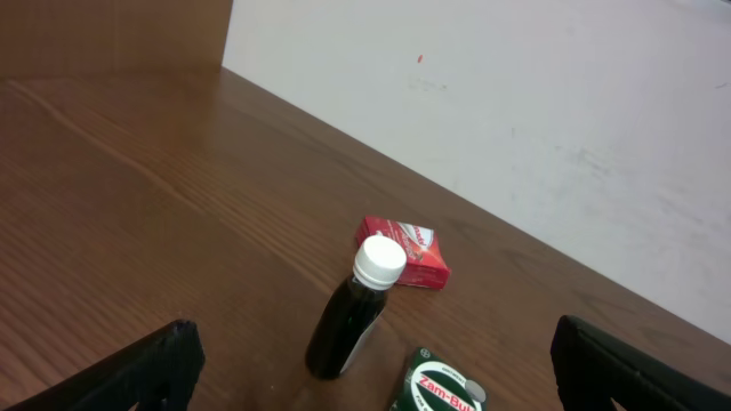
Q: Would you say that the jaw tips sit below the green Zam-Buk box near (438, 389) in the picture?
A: no
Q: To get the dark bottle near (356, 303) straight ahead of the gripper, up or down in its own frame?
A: down
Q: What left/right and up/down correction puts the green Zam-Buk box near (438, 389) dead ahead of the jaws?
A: 5.0 cm to the right, then 16.1 cm down
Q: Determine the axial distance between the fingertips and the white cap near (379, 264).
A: 10.9 cm
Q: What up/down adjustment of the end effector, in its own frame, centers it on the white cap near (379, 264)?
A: 5.3 cm down
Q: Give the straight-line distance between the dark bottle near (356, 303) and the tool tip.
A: 13.6 cm
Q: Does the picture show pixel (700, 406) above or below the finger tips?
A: below
